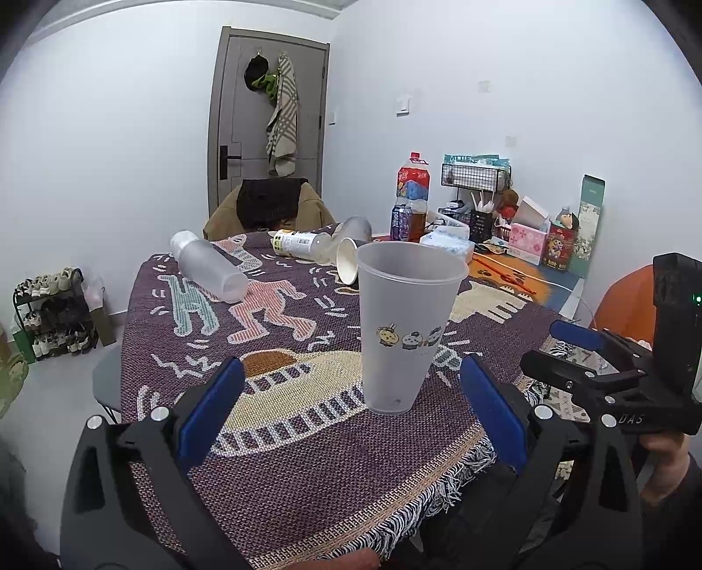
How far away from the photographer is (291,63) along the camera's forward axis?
4.772 feet

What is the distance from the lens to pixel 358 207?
1805mm

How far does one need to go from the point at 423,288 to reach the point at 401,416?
0.488 ft

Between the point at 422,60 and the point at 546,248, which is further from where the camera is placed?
the point at 422,60

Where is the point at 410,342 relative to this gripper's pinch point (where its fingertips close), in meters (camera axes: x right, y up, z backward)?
(0.044, -0.010, -0.062)

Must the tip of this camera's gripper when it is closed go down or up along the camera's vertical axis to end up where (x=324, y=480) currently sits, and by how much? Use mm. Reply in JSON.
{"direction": "down", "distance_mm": 125}

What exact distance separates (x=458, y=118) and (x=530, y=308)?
3.389 ft

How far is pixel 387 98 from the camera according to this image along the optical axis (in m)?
1.342

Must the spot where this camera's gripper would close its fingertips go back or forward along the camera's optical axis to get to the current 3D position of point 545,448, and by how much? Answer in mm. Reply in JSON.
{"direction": "back", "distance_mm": 82}

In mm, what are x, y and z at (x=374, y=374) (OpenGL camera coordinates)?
(20, -79, -221)

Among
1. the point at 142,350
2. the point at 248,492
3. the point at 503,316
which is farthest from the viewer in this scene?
the point at 503,316

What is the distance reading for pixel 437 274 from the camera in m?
0.228

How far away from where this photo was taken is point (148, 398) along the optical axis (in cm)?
19.2

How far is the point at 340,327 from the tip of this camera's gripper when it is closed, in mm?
255

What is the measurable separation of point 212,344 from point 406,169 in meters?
0.797

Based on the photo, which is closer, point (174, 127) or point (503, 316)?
point (503, 316)

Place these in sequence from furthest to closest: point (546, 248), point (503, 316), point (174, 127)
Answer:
point (174, 127) > point (546, 248) > point (503, 316)

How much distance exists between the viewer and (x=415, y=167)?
0.843 metres

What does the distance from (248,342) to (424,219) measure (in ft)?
2.454

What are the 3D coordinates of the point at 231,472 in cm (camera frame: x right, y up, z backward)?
(-9.8, -15.7, -16.5)

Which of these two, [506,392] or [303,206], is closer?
[506,392]

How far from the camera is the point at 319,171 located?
2.057 meters

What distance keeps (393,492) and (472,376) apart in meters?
0.142

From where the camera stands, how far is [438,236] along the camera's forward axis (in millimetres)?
713

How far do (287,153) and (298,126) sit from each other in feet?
1.051

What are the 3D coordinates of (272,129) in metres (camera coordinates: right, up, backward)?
(-0.559, 1.083, -1.639)

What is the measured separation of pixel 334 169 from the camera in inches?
75.95
